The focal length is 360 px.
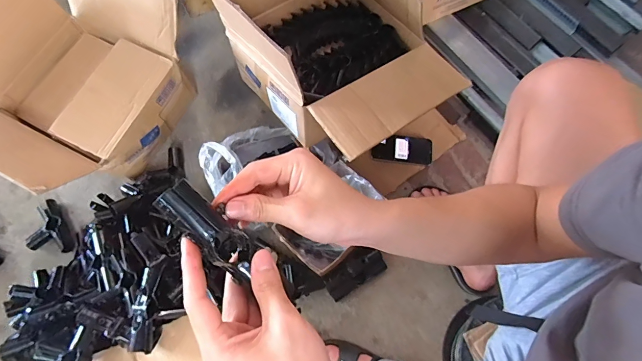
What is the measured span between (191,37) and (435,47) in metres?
0.666

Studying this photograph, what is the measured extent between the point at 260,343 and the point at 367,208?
13.7cm

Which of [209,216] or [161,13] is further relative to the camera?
[161,13]

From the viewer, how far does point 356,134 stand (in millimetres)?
656

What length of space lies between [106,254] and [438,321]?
26.37 inches

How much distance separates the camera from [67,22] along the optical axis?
0.883 metres

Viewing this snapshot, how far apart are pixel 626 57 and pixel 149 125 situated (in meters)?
1.193

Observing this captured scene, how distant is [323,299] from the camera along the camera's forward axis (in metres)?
0.761

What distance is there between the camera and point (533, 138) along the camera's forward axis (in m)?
0.495

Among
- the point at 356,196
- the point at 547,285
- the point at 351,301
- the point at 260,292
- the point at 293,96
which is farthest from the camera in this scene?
the point at 351,301

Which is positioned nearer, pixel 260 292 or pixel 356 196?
pixel 260 292

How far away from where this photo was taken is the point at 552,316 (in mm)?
426

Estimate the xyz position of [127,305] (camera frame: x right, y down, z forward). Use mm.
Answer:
(-332, 215, 619)

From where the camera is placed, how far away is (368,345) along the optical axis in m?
0.730

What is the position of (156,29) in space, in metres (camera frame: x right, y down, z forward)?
(-0.364, -0.334, 0.800)

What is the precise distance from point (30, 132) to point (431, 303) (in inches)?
37.01

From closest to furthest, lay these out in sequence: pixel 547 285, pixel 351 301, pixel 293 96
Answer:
pixel 547 285
pixel 293 96
pixel 351 301

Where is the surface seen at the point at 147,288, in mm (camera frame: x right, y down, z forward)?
(-293, 183, 610)

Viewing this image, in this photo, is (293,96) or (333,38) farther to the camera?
(333,38)

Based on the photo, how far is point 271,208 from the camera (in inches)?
11.90

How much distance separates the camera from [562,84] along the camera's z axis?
0.456 m

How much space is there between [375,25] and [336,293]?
0.608 metres

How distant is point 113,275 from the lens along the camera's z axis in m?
0.655
